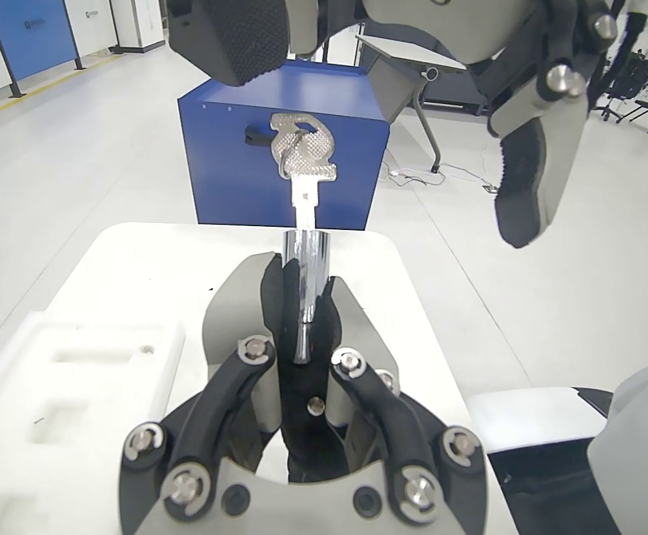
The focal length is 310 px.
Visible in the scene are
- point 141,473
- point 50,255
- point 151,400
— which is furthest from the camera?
point 50,255

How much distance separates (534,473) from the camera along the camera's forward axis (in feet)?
2.06

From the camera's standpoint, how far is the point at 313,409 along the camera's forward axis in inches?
4.13

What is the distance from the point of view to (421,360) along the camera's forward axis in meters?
0.45

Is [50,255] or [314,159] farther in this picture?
[50,255]

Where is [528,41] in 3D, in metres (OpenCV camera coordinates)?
(0.066, -0.073, 0.101)

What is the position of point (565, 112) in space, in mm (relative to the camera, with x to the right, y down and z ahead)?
(78, -50, 102)

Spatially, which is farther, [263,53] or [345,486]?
[263,53]

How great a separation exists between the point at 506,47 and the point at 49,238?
6.295ft

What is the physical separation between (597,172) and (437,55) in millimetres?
2066

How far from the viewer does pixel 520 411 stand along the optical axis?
66.7cm

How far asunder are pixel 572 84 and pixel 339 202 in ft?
1.97

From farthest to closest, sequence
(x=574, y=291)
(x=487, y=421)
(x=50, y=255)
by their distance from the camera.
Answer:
(x=574, y=291)
(x=50, y=255)
(x=487, y=421)

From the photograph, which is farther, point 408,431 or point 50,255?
point 50,255

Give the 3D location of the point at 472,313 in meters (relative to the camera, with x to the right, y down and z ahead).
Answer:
(0.665, 0.207, 1.404)

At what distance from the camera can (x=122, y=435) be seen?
0.28 metres

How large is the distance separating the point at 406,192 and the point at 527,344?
4.249ft

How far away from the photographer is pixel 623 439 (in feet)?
1.00

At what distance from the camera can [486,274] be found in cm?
164.0

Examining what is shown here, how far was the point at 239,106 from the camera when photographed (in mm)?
582

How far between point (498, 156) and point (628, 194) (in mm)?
1160

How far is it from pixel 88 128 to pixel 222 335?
131.38 inches

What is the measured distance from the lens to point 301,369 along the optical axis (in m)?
0.10
